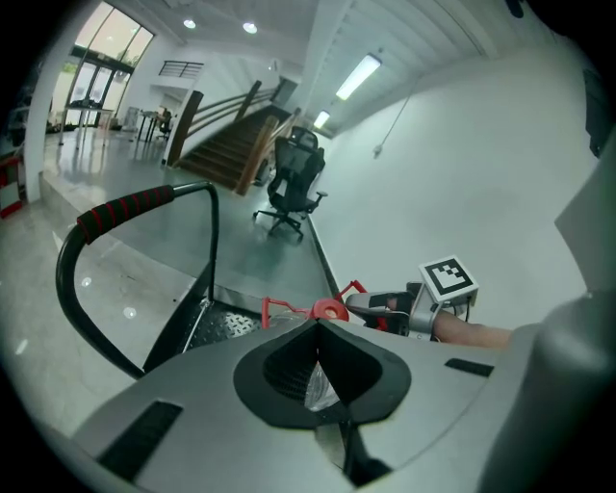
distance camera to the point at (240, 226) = 4.6ft.
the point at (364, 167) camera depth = 5.1ft.
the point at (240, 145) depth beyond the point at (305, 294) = 4.8ft.
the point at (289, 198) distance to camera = 4.7ft.
